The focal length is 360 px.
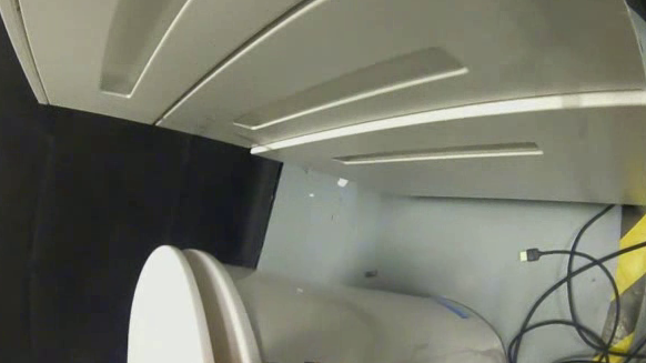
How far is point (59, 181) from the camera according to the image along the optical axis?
0.718m

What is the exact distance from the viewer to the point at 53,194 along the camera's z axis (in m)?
0.712

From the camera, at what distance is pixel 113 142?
0.806m

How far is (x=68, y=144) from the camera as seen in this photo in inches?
28.48

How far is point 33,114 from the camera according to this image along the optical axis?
650 millimetres

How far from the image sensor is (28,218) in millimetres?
667

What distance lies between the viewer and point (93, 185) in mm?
782

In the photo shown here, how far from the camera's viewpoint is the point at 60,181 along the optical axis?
721mm

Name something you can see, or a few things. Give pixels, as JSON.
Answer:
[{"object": "white toilet lid", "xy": [162, 338]}, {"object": "bowl", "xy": [403, 350]}]
